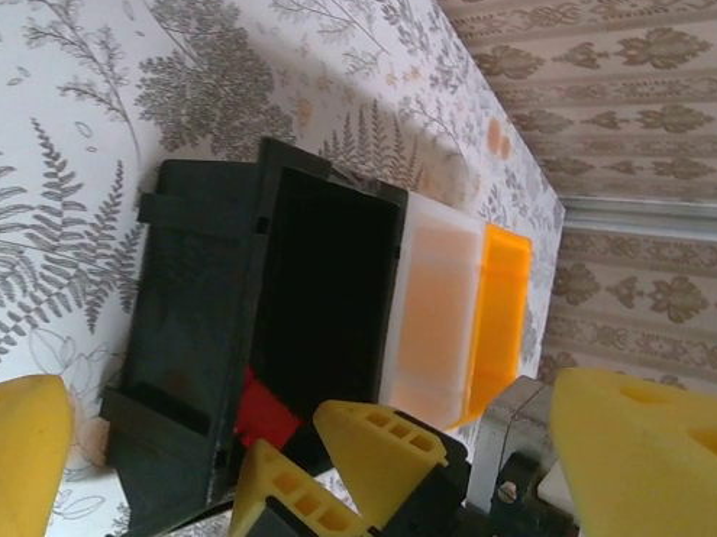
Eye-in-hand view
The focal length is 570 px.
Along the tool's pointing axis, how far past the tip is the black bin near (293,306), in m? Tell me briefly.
0.201 meters ahead.
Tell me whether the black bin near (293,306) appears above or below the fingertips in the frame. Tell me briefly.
The black bin near (293,306) appears above the fingertips in the frame.
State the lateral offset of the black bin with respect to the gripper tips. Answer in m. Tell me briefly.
Roughly 0.007 meters to the left.
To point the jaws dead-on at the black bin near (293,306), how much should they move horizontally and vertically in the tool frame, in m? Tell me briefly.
Shift 0.007 meters to the left and 0.135 meters down.
